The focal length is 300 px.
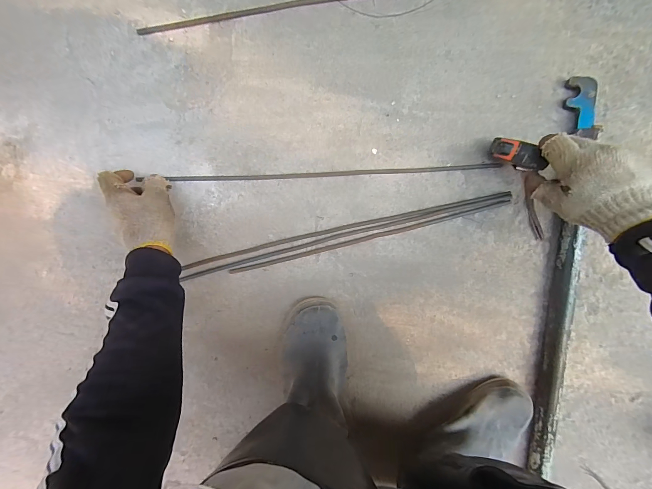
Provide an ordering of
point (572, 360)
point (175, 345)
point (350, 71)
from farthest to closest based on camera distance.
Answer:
point (572, 360), point (350, 71), point (175, 345)

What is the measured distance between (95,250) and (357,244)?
0.445m

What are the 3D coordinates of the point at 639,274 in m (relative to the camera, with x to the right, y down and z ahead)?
(0.314, 0.030, 0.300)

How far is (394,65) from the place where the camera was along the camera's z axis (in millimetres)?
449

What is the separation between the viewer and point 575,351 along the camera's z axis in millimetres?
496

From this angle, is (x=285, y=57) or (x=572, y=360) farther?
(x=572, y=360)

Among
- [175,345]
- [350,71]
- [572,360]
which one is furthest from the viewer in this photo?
[572,360]

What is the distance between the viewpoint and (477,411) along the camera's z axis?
1.512ft

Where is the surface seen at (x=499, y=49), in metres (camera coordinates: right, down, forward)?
(0.256, -0.287, 0.440)

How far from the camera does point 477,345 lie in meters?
0.497

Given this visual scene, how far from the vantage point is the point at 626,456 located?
1.710 feet

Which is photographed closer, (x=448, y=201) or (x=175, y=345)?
(x=175, y=345)

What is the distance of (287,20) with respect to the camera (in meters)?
0.446

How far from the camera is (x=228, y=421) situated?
0.527 m

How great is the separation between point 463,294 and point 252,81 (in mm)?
474

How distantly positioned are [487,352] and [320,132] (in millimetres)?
452

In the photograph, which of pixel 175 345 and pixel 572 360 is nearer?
pixel 175 345

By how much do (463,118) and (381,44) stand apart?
165mm

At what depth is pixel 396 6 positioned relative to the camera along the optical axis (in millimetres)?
438

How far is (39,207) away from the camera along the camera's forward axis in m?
0.503

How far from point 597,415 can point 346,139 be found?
629 millimetres

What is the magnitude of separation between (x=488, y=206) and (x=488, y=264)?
0.094 metres

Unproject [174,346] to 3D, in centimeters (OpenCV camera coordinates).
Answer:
(-16.6, 11.2, 32.6)
